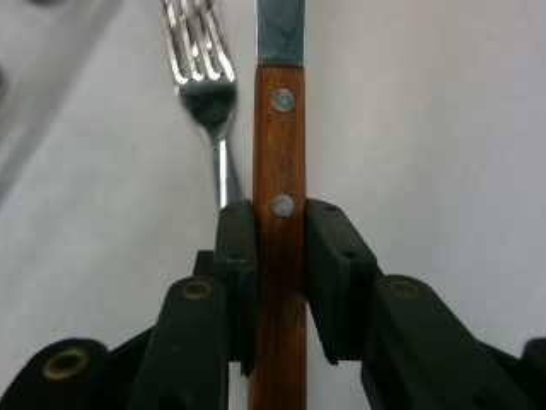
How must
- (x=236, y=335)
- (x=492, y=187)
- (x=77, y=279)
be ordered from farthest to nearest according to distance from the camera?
(x=492, y=187) > (x=77, y=279) > (x=236, y=335)

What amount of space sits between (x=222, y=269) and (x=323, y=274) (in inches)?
0.84

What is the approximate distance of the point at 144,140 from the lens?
0.14 m

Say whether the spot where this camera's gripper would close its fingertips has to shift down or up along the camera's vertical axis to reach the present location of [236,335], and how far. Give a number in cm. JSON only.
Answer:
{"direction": "down", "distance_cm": 1.7}

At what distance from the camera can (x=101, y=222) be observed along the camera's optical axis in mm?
139

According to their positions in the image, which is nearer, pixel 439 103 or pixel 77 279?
pixel 77 279

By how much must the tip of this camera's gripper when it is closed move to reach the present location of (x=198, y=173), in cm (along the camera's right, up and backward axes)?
(-3.1, 2.0, -3.2)

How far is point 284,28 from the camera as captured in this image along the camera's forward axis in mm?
89

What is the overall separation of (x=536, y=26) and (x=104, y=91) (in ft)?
0.61

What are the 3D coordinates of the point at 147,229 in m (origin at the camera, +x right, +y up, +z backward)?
(-0.049, -0.010, -0.141)

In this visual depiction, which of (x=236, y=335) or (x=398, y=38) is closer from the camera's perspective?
(x=236, y=335)

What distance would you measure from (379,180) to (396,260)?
33mm

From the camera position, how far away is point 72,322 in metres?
0.13

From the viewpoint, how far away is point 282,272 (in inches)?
3.35

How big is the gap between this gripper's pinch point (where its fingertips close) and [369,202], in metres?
0.05

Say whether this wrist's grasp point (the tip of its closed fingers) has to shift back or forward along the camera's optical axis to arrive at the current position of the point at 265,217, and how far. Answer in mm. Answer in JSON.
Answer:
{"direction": "back", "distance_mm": 29}

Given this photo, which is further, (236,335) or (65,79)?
(65,79)

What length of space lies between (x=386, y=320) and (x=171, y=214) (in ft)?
0.33

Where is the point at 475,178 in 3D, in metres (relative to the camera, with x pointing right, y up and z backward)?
(0.082, 0.011, -0.157)

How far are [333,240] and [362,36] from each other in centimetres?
11.7

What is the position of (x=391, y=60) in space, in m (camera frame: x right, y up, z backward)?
(0.050, 0.061, -0.159)

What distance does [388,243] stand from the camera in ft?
0.49

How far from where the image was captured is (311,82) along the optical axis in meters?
0.15

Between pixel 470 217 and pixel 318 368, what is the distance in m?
0.09

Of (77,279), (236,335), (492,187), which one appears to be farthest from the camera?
(492,187)

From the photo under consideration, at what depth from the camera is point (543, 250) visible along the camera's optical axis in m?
0.16

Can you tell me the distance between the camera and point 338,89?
155 mm
